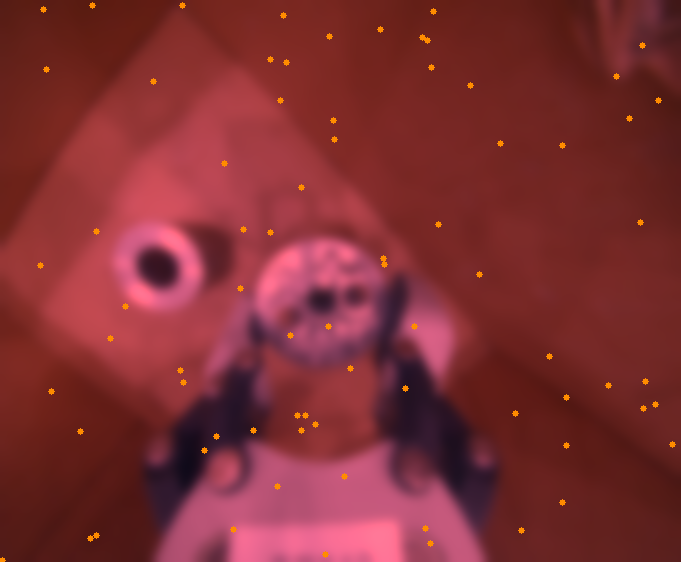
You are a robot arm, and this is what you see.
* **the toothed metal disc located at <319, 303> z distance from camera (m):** 0.112
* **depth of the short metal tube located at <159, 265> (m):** 0.117
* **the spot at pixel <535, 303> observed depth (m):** 0.083
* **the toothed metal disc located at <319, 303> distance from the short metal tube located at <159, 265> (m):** 0.076
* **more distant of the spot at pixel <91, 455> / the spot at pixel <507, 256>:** spot at pixel <91, 455>
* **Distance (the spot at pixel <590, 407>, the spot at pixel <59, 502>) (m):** 0.261
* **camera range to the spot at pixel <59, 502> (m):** 0.117
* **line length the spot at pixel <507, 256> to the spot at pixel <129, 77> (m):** 0.204
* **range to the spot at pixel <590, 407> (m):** 0.106
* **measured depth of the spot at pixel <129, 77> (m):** 0.132
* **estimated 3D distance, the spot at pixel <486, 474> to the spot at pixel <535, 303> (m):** 0.054
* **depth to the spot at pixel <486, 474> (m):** 0.062
